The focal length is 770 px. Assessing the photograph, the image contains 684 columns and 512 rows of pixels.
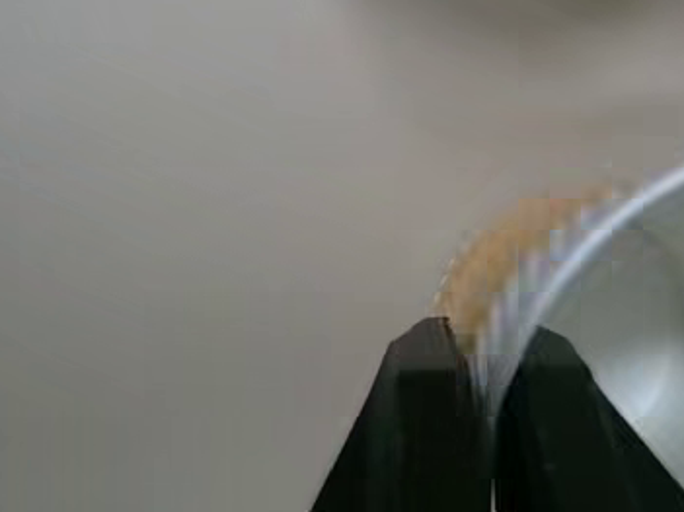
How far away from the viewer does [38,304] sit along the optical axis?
0.515ft

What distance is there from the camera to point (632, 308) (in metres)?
0.141

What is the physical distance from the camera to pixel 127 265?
0.520 ft

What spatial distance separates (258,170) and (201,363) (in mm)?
42

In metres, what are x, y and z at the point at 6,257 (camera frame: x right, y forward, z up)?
(-0.066, 0.156, 0.000)

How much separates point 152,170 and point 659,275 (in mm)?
100

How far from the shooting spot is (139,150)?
0.157 meters

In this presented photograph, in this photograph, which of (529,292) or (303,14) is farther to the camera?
(303,14)

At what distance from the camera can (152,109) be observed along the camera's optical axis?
15.7 cm

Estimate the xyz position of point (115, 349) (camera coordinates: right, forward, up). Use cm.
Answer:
(-4.6, 15.9, -1.9)

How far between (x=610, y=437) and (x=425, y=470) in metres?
0.017

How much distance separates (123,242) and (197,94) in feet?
0.110

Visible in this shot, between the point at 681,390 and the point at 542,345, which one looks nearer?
the point at 542,345

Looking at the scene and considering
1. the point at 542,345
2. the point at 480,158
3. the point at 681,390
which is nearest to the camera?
the point at 542,345

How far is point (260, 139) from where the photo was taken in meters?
0.160

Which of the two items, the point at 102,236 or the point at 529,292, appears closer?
the point at 529,292

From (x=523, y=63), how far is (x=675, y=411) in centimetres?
7.9

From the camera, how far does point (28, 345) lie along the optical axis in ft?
0.516

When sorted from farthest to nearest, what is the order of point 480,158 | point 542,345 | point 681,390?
point 480,158
point 681,390
point 542,345

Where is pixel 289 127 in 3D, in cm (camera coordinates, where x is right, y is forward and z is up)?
(-1.1, 16.1, 2.7)

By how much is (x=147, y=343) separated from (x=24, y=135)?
4.8cm

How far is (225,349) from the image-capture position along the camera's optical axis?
162mm

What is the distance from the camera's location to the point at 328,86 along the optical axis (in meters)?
0.161
